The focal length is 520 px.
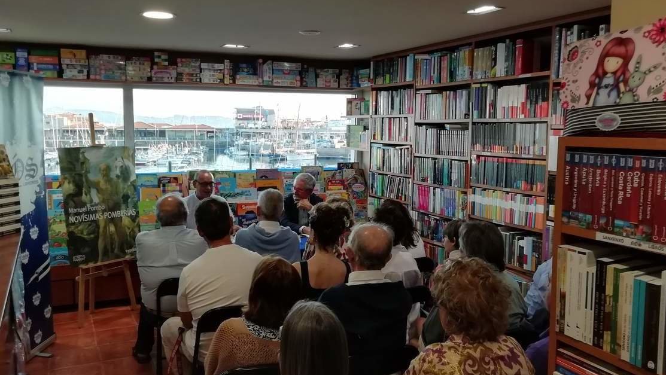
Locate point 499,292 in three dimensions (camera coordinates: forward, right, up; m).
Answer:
(1.69, 0.54, -0.34)

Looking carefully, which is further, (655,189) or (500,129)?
(500,129)

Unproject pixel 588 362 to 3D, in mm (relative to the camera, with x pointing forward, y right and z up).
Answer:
(1594, 785, -539)

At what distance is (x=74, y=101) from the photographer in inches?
229

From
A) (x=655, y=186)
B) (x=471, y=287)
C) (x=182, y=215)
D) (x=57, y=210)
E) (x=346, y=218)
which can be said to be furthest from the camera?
(x=57, y=210)

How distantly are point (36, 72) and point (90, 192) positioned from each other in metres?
1.75

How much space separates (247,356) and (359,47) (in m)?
4.25

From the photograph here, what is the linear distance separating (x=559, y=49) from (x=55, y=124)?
17.0ft

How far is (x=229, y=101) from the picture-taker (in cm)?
653

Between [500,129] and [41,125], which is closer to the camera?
[41,125]

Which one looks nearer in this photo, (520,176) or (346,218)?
(346,218)

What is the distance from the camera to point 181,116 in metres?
6.32

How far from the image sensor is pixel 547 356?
2063 millimetres

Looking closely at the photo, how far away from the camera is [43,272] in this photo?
4.05m

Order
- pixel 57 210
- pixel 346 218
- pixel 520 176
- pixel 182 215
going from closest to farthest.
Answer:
pixel 346 218 → pixel 182 215 → pixel 520 176 → pixel 57 210

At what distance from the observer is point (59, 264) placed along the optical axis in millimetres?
5082

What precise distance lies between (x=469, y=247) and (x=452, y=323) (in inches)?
48.3

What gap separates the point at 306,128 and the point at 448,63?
94.5 inches

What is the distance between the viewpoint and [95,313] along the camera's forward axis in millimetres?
5072

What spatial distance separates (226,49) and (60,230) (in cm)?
260

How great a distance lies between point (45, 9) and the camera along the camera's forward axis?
3.74 metres

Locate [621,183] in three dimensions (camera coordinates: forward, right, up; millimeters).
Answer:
(1459, 811, 12)

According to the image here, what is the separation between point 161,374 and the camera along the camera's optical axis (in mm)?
3497
